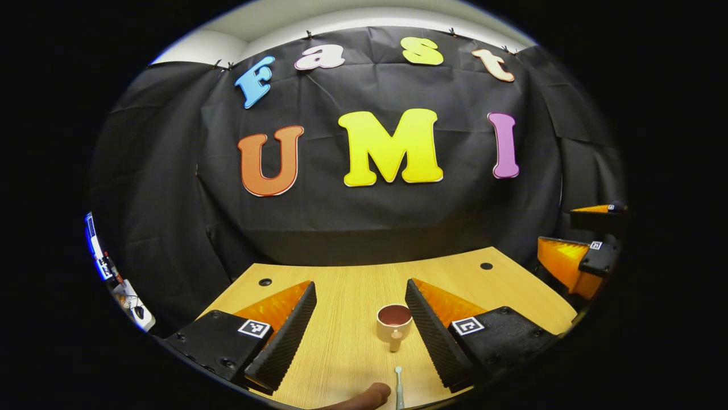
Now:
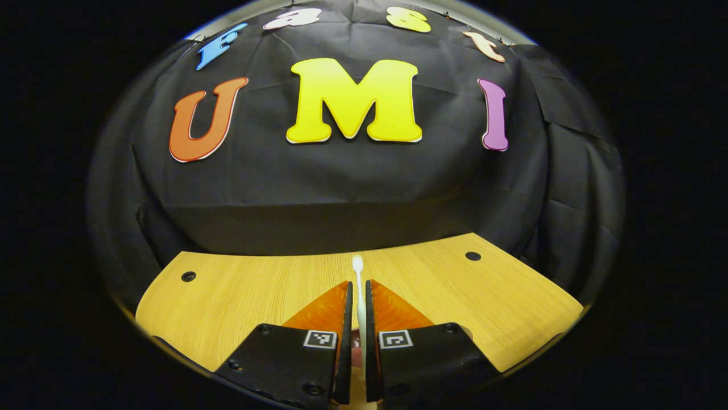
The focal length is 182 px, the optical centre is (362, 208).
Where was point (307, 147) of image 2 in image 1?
[360, 189]
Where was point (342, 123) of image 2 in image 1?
[384, 171]
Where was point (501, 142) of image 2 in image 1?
[512, 169]
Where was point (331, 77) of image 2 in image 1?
[371, 131]
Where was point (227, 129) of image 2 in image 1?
[296, 173]
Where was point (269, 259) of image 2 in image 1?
[331, 269]
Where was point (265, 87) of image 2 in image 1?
[320, 137]
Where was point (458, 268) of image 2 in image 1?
[472, 276]
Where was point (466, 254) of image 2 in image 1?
[481, 264]
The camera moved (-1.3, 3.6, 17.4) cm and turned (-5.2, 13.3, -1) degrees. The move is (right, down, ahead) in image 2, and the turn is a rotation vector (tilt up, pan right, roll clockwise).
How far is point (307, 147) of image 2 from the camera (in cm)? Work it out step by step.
In image 1: (360, 189)
Lens distortion: too large to triangulate
Estimated depth: about 38.0 cm
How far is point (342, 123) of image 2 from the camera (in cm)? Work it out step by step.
In image 1: (384, 171)
Lens distortion: too large to triangulate
Estimated depth: about 37.8 cm
